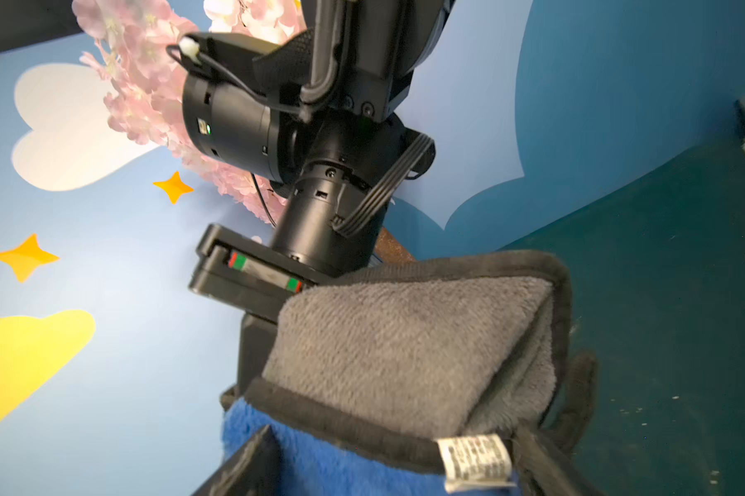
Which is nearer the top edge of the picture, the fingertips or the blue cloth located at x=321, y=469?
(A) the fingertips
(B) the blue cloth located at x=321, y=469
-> A
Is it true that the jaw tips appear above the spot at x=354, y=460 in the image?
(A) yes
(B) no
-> A
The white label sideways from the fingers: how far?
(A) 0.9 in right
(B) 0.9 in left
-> A
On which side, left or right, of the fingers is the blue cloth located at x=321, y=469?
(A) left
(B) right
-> A
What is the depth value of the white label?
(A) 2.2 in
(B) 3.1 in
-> B
